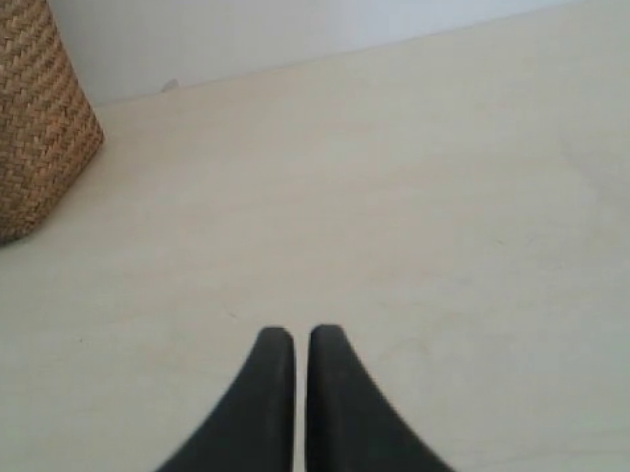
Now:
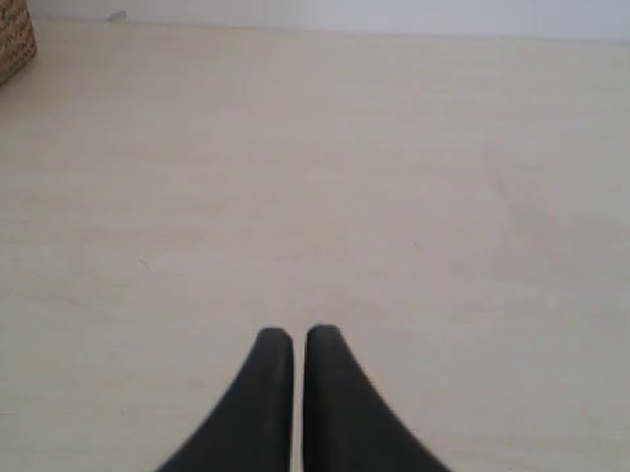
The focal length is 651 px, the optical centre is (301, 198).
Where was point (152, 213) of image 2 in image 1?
[231, 266]
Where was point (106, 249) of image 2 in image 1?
[194, 310]
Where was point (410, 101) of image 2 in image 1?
[464, 98]
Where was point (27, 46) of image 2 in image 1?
[94, 135]
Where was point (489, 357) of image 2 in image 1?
[593, 347]
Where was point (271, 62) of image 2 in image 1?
[320, 93]
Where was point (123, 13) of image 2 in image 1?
[175, 81]
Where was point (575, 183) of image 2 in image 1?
out of view
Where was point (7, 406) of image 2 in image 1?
out of view
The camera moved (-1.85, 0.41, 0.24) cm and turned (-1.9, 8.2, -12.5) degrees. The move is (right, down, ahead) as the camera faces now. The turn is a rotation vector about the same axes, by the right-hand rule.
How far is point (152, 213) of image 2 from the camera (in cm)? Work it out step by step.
Match in image 1: (231, 266)
Lens distortion: small
Corrected for the turn = (231, 266) rotated by (1.9, -8.2, 12.5) degrees = (124, 218)
Parallax in x = 124 − 152 = -28 px
Pixels from centre = 124 − 301 = -177 px
Depth = (focal length × move right − pixels from centre × move ahead) / parallax = (651 × (-1.85) − (-177) × 0.24) / (-28) = (-1204.35 − (-42.48)) / (-28) = -1161.87 / (-28) = 41.5 cm
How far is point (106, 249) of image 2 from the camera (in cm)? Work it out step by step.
Match in image 1: (194, 310)
Lens distortion: small
Corrected for the turn = (194, 310) rotated by (1.9, -8.2, 12.5) degrees = (76, 255)
Parallax in x = 76 − 106 = -30 px
Pixels from centre = 76 − 301 = -225 px
Depth = (focal length × move right − pixels from centre × move ahead) / parallax = (651 × (-1.85) − (-225) × 0.24) / (-30) = (-1204.35 − (-54)) / (-30) = -1150.35 / (-30) = 38.3 cm
